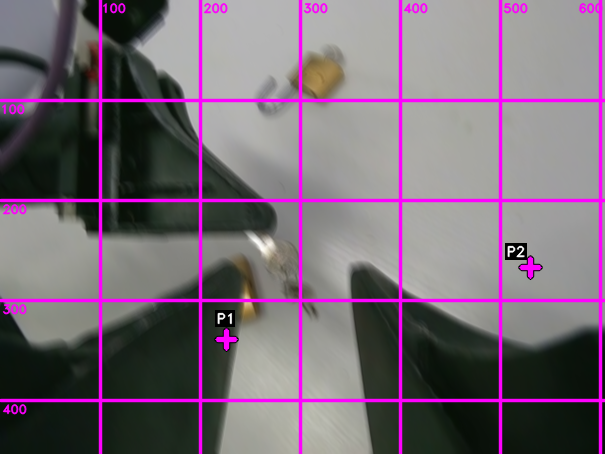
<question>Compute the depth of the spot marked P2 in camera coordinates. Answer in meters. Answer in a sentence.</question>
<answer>By my estimate, the spot marked P2 is 0.279m from the camera.</answer>
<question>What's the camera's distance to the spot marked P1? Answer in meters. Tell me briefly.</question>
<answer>The depth at the spot marked P1 is 0.119m.</answer>
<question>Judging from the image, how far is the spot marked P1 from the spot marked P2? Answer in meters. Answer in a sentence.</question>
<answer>As the crow flies, the spot marked P1 to the spot marked P2 is 0.253m.</answer>
